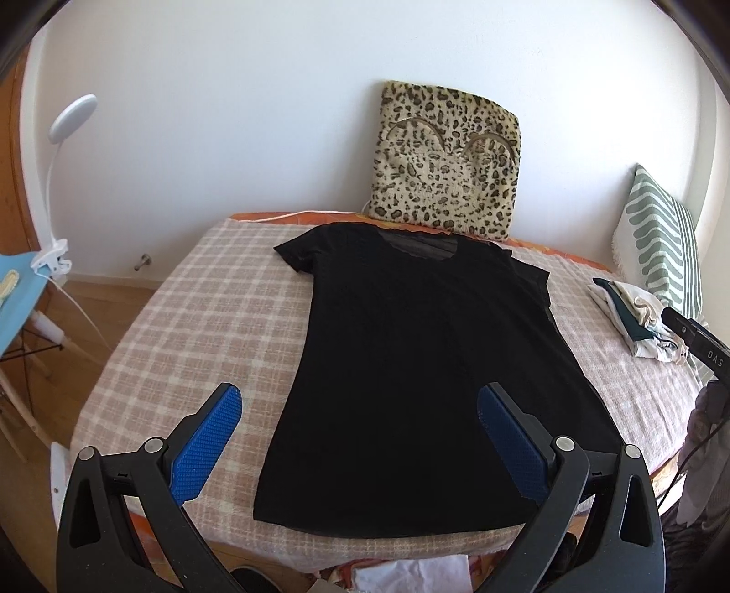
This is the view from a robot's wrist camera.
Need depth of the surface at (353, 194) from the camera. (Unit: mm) 677 mm.
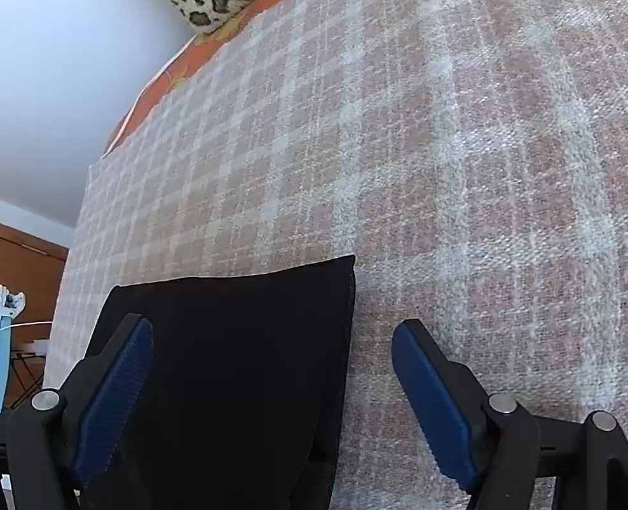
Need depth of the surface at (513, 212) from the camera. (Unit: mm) 109 mm.
